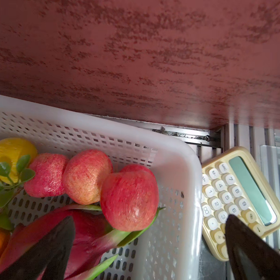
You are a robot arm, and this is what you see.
Q: How far in front of the end effector tip, along its axis, is the perforated white plastic basket @ (190, 184)? Answer in a sentence.
A: To be level with the perforated white plastic basket @ (190, 184), the gripper must still advance 0.062 metres.
Q: Please report the left/right offset of the perforated white plastic basket @ (190, 184) from the gripper. Answer in a sentence.
A: The arm's lateral step to align the jaws with the perforated white plastic basket @ (190, 184) is 0.046 metres to the right.
